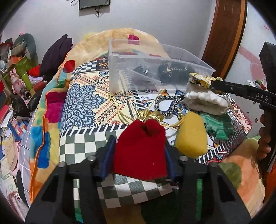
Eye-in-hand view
Q: For the box located at 120,57 and the spot at pixel 88,100, which is farther from the camera?
A: the spot at pixel 88,100
Q: What's the camera's distance to the yellow pouch located at 191,134, in millimeters?
A: 115 mm
Q: Depth check: is the plush blanket located at 52,96 in front of the spot at pixel 223,150 from the camera's point of view?
A: no
Q: Give me the direct distance from the spot at pixel 170,163 to the plush blanket located at 52,96. Answer in millimeters.
A: 481 mm
